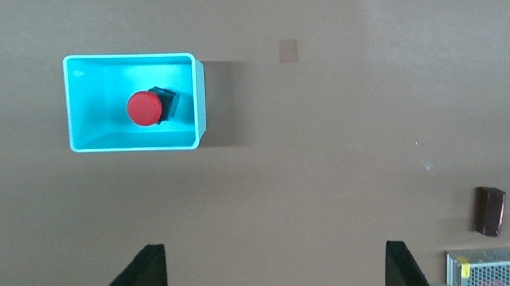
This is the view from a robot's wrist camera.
Question: How should the TCP move, along its own three axes, to reach the red cap at x=143, y=107?
A. 163 mm to the left, then 45 mm up, then 246 mm forward
B. 163 mm to the left, then 45 mm down, then 246 mm forward
C. 163 mm to the right, then 45 mm up, then 246 mm forward
D. 163 mm to the right, then 45 mm down, then 246 mm forward
Answer: A.

Question: What is the lateral distance, with direction, from the gripper tips to the cyan box at x=101, y=83?
A. 243 mm to the left
B. 243 mm to the right
Answer: A.

Question: Approach-axis distance from fingertips to the cyan box at x=101, y=83, please.
A. 170 mm
B. 310 mm
C. 566 mm
Answer: B.

Question: For the hand to aim right at the cyan box at x=101, y=83, up or down according to its camera?
A. up
B. down
Answer: A.

